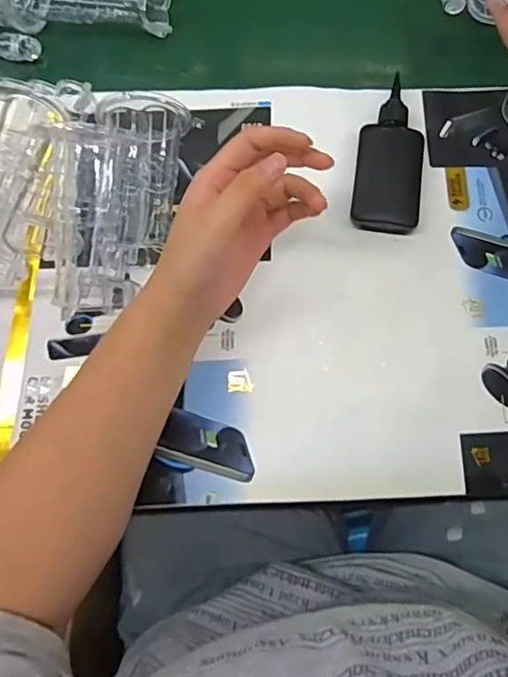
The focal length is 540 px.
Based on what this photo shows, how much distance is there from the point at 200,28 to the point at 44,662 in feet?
2.249

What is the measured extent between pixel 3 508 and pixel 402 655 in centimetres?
23.8

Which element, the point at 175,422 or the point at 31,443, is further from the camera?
the point at 175,422

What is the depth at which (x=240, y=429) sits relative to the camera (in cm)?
42.5

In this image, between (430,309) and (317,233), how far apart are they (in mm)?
109

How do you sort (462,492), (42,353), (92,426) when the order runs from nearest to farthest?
(92,426) → (462,492) → (42,353)

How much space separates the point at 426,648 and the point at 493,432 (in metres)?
0.151

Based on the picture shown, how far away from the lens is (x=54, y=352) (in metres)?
0.452

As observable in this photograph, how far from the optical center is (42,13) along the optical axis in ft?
1.641

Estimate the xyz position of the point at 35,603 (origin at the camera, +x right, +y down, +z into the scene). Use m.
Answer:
(-0.119, 0.143, 0.375)

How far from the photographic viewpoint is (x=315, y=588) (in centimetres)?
47.5

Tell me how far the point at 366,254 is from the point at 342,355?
8.3cm

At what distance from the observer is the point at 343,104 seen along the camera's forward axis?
440 mm

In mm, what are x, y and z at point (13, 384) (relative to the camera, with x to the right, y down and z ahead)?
(-171, 26, 450)

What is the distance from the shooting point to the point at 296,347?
0.432 m

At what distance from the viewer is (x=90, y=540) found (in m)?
0.379

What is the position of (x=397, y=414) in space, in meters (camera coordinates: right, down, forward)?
(0.110, 0.054, 0.417)

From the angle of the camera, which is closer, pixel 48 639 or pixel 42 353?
pixel 48 639

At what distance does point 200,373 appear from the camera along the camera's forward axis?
433 millimetres

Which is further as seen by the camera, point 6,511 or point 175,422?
point 175,422

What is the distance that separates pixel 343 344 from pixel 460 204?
15.4cm

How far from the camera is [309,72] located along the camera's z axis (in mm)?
725

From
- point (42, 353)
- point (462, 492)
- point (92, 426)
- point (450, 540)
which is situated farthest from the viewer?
point (450, 540)
